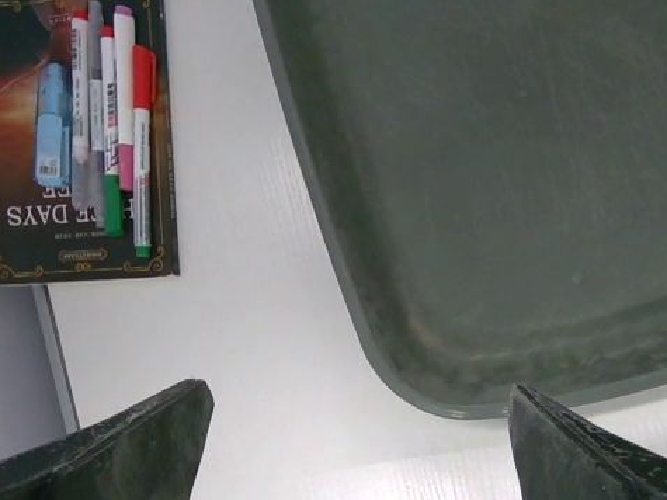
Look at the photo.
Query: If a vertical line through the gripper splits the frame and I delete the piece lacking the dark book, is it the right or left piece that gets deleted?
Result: right
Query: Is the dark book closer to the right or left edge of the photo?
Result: left
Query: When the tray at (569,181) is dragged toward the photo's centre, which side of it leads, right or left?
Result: left
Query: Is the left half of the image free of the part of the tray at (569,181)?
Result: yes
